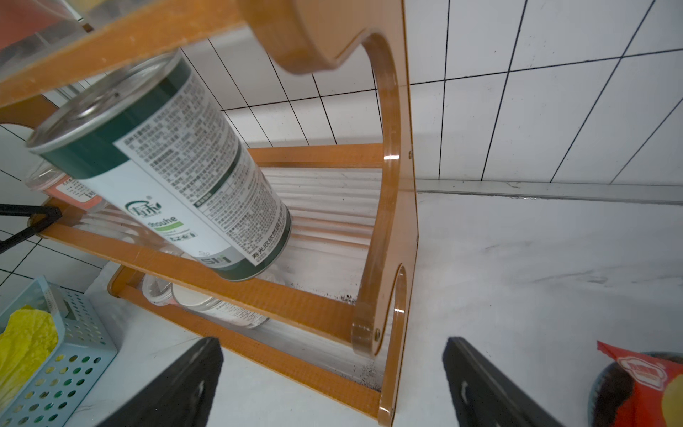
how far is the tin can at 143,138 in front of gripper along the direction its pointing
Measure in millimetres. 39
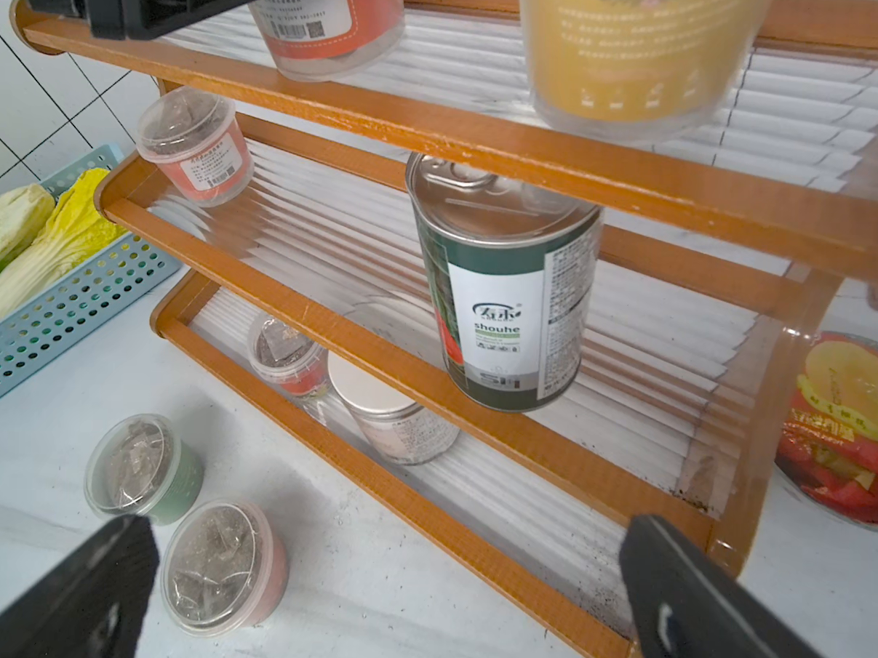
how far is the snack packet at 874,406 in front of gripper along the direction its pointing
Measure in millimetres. 172
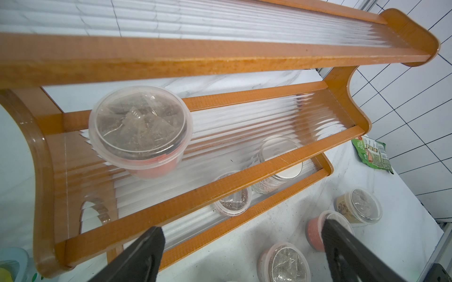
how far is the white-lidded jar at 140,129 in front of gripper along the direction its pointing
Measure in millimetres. 59
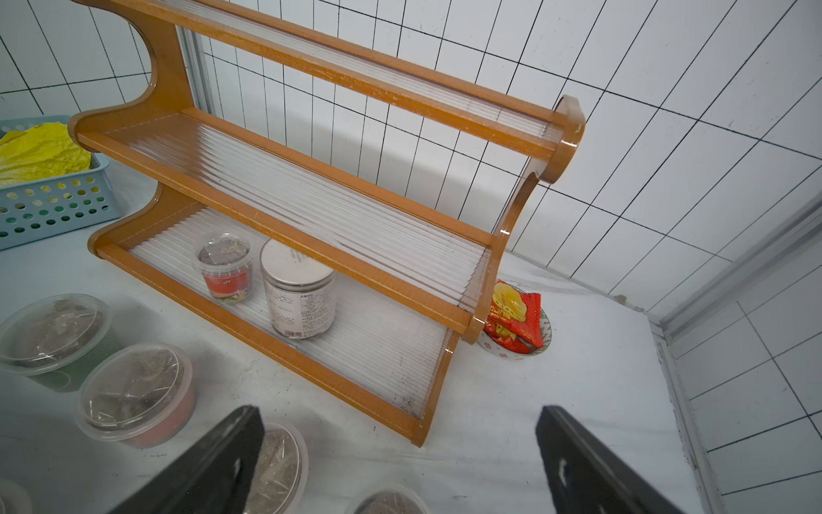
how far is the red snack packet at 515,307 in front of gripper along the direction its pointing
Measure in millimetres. 279
